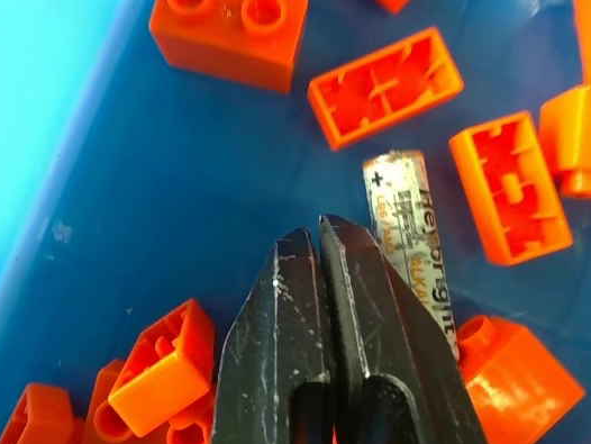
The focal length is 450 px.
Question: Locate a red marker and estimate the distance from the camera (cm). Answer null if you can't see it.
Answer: null

Question: Find the distance between pixel (51, 155) and pixel (1, 436). Reply in plain English.
Answer: Between pixel (51, 155) and pixel (1, 436), the distance is 6.7 cm.

Question: What depth would a depth sensor at the camera report for pixel (334, 324)? Reply in plain English.
Answer: From the lens, pixel (334, 324) is about 6.9 cm away.

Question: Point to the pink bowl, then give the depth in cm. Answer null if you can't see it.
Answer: null

Question: Is a battery in the frame? Yes or no?
Answer: yes

